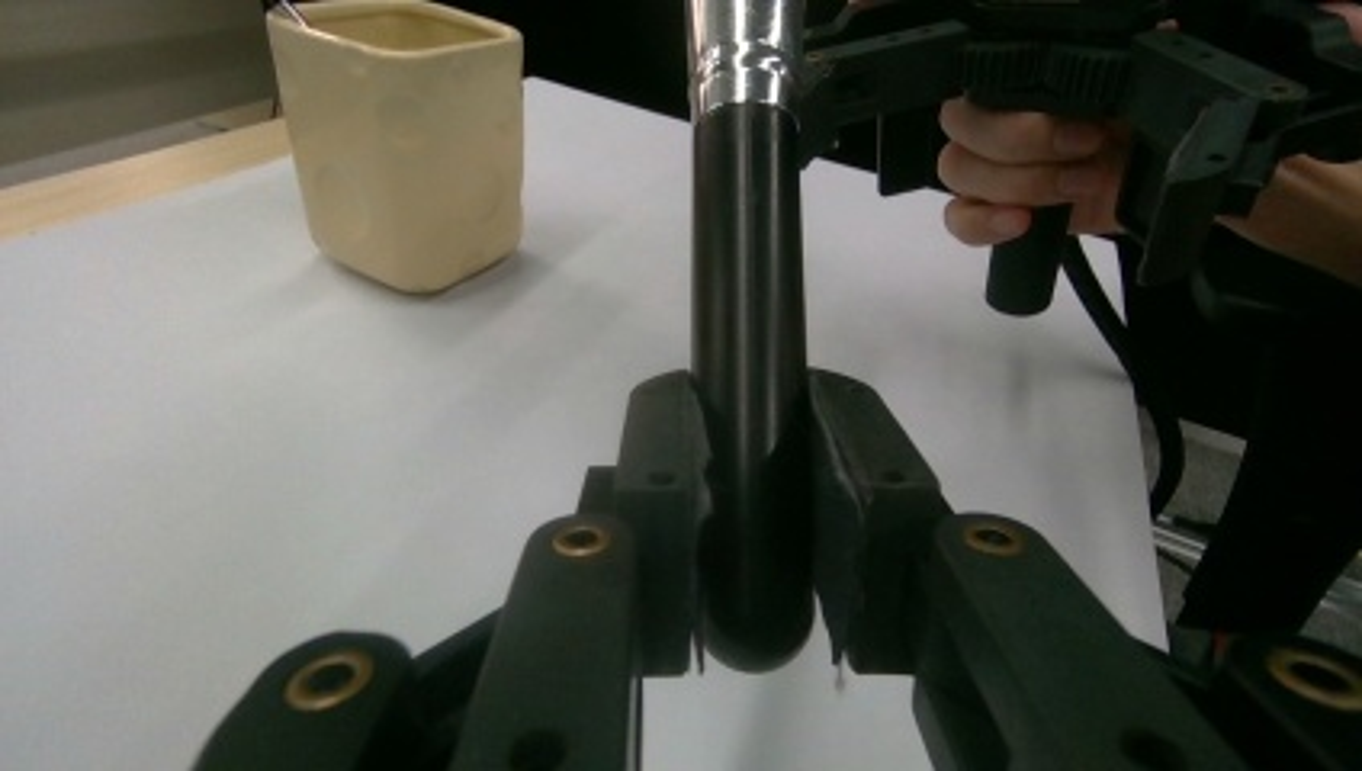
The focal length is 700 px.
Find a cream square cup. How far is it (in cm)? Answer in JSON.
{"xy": [399, 69], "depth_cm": 25.9}
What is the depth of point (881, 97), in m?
0.201
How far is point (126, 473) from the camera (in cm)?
22.3
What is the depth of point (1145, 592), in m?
0.248
